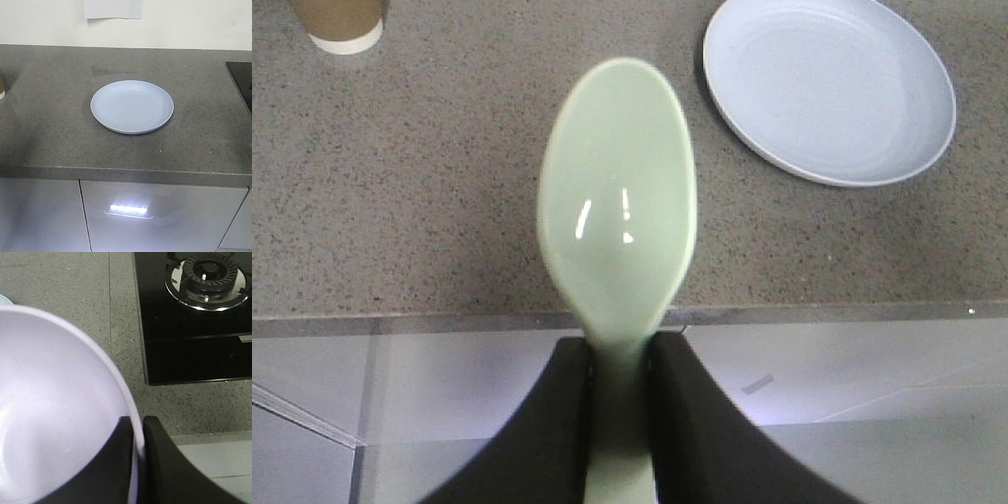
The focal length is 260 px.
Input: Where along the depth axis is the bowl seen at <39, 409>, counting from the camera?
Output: 6.3 inches, roughly.
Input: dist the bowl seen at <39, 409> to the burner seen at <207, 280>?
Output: Straight line: 18.0 inches.
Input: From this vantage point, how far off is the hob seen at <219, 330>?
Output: Its depth is about 18.2 inches.
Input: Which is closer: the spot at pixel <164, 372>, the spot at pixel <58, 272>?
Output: The spot at pixel <164, 372> is closer.
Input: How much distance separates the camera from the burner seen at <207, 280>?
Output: 19.9 inches, roughly.
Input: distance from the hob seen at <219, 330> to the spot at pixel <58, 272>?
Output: About 14.5 inches.
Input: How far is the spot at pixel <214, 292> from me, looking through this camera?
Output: 19.5 inches.
